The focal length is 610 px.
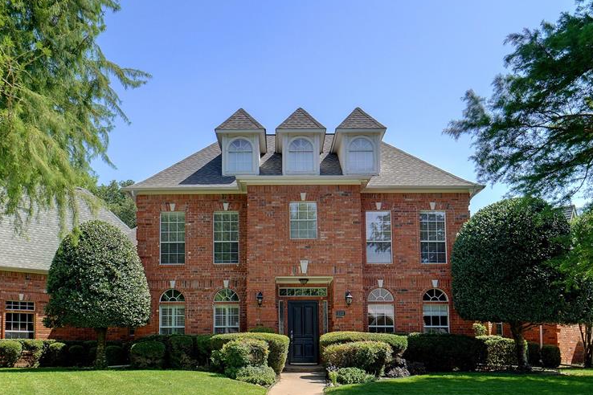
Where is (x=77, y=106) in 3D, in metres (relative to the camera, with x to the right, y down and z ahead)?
(-3.65, -1.52, 10.09)

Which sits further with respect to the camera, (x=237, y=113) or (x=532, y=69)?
(x=237, y=113)

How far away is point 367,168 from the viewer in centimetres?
2042

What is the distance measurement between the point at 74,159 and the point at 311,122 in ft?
37.5

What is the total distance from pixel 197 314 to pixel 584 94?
13201 millimetres

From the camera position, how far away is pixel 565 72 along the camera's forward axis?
12.2m

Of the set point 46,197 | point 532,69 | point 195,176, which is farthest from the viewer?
point 195,176

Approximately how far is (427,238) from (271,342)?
6.98 meters

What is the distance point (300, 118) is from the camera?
2034 cm

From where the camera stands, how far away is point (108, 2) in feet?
34.4

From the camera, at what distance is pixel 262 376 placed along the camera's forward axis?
1436 centimetres

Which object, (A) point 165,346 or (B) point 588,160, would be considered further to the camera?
(A) point 165,346

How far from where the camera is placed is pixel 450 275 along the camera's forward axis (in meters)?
20.1

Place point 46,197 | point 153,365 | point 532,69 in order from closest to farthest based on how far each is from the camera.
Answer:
1. point 46,197
2. point 532,69
3. point 153,365

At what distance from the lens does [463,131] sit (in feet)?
46.4

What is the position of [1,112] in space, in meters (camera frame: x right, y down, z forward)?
(-3.51, -1.01, 7.18)

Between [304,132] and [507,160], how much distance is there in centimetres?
776

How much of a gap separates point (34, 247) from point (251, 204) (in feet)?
28.5

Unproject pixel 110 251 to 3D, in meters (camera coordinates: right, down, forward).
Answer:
(-5.45, 1.59, 17.65)

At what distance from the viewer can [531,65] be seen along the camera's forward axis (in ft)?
41.4

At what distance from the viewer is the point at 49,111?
24.5 feet

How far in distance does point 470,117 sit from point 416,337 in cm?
697

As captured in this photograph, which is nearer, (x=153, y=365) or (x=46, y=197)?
(x=46, y=197)
